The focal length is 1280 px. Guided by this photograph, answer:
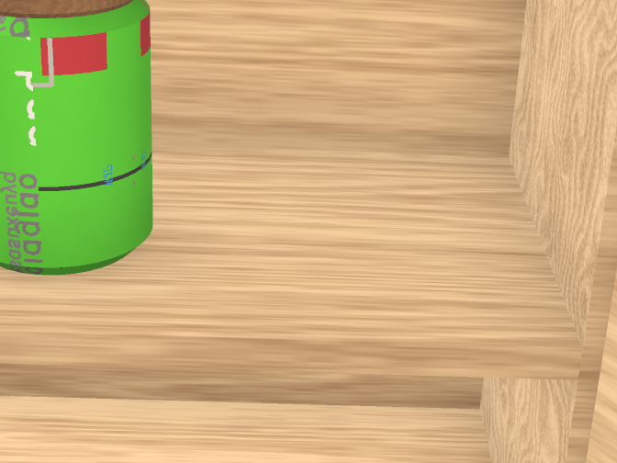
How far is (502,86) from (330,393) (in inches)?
6.95

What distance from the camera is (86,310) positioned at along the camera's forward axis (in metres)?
0.436

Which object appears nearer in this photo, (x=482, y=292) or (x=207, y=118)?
(x=482, y=292)

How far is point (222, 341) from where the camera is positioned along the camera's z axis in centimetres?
42.3

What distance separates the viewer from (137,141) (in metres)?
0.451

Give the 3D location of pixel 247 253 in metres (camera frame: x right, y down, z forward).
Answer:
(-0.023, 0.008, 0.480)

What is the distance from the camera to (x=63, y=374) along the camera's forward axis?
2.056 ft

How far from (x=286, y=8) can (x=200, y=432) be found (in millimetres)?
205

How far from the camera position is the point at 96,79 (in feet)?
1.401

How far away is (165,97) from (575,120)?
0.198 metres

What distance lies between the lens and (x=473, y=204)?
1.736 ft

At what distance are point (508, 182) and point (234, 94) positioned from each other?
4.97 inches

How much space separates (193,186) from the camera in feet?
1.751

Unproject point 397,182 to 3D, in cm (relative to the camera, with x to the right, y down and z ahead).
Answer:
(3.8, -2.1, 54.7)

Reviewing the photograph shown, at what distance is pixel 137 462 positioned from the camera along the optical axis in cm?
58.6

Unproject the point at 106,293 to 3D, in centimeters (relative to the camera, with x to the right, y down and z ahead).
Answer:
(-7.0, 2.2, 44.7)

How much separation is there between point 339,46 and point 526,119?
0.287 feet

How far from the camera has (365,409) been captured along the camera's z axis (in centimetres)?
63.3

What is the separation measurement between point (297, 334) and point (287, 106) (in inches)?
6.61
